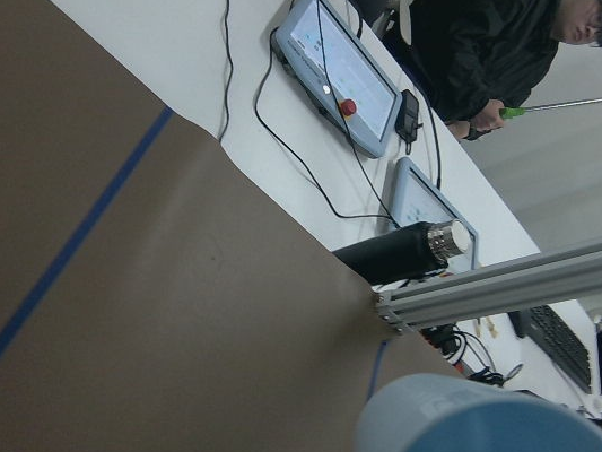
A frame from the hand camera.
The scene depth at the point at (487, 231) is 131 cm.
The range from the camera to the point at (470, 5) is 156 cm.
The point at (25, 137) and the point at (194, 210) differ in depth, and the closer of them is the point at (25, 137).
The camera sees the point at (160, 131) at a depth of 53 cm.
The distance of the point at (25, 137) from the point at (203, 290) is about 20 cm.
